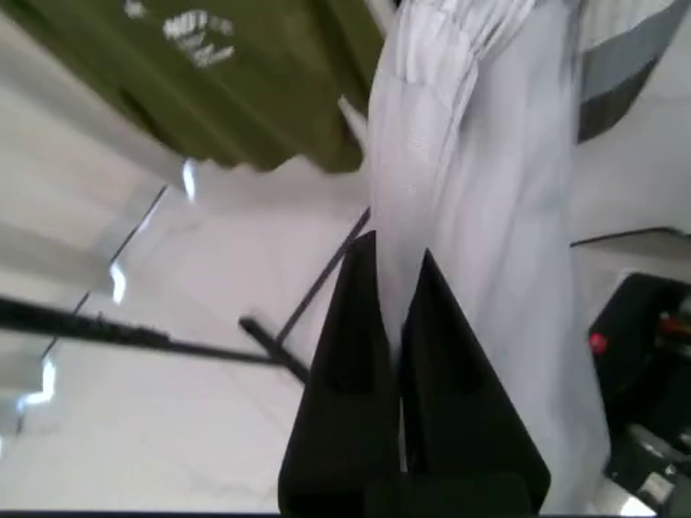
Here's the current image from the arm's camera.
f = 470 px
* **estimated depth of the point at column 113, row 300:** 152.1 cm
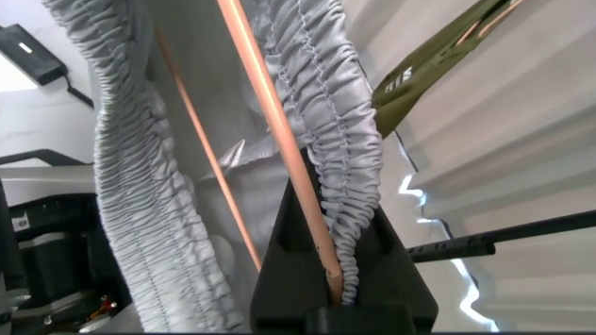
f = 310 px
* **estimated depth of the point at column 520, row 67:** 103.4 cm
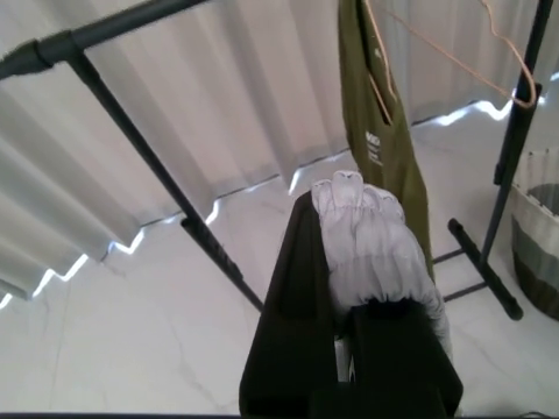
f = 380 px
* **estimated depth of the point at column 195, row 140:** 155.6 cm
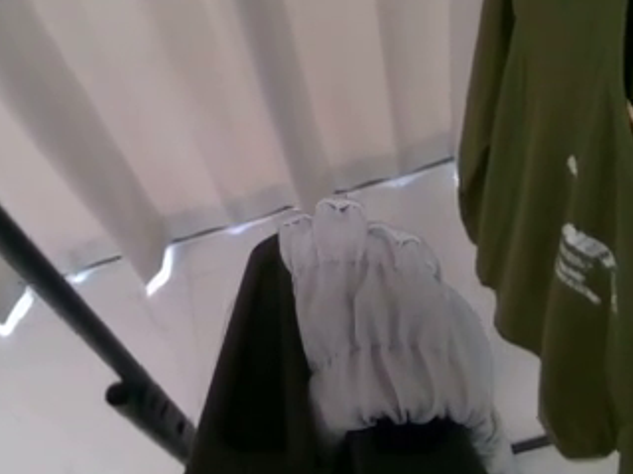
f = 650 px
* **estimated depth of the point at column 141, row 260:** 149.3 cm
